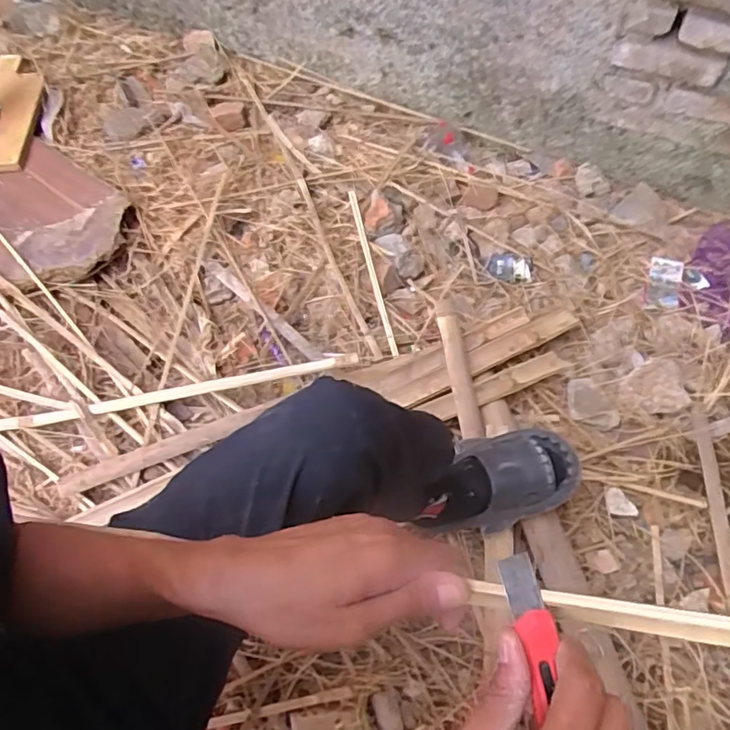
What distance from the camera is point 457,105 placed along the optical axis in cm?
132.0

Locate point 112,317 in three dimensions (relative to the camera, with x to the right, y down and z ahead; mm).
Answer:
(-474, -89, 1070)

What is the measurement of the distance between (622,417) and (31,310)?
1091mm

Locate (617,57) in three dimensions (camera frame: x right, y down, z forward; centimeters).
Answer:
(49.1, -59.9, 111.3)

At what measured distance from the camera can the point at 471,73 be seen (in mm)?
1246

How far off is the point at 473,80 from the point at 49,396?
1.08m

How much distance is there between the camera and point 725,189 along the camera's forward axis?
121.7 cm

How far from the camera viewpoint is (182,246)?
3.762 ft

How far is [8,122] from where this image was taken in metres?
1.22

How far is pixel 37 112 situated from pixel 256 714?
49.78 inches

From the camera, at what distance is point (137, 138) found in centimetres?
125.0

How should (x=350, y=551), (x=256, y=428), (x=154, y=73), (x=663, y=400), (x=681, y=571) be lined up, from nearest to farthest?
(x=350, y=551) → (x=256, y=428) → (x=681, y=571) → (x=663, y=400) → (x=154, y=73)

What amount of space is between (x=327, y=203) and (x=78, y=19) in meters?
0.83

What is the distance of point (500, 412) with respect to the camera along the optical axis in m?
1.04

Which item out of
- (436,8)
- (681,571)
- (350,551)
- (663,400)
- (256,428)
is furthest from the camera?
(436,8)

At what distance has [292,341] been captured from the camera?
1.08 m

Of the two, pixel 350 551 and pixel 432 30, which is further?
pixel 432 30

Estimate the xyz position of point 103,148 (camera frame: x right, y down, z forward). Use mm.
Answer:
(-569, -472, 1243)

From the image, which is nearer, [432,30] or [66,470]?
[66,470]

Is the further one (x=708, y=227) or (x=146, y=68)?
(x=146, y=68)

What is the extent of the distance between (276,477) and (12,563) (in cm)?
20.4

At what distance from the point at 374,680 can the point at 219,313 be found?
69.8 cm

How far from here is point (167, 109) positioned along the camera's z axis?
131.2 centimetres
